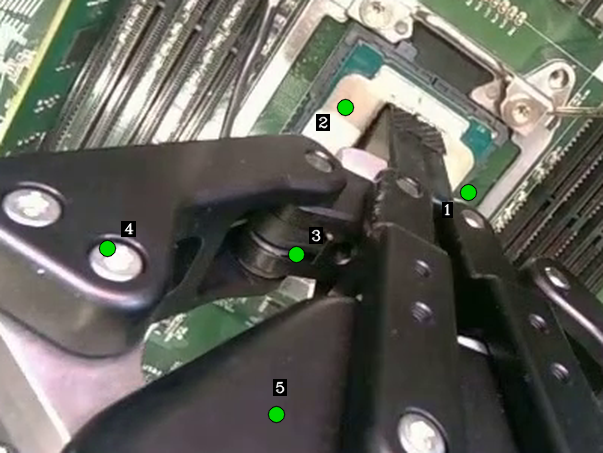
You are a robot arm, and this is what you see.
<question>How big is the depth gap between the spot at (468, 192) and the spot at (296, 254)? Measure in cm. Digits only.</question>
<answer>5.1</answer>
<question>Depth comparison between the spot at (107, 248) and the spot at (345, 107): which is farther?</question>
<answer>spot at (345, 107)</answer>
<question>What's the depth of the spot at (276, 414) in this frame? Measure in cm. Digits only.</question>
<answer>6.9</answer>
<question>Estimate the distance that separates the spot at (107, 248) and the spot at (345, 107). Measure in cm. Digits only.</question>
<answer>9.2</answer>
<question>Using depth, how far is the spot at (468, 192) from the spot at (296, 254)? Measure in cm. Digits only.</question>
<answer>7.2</answer>
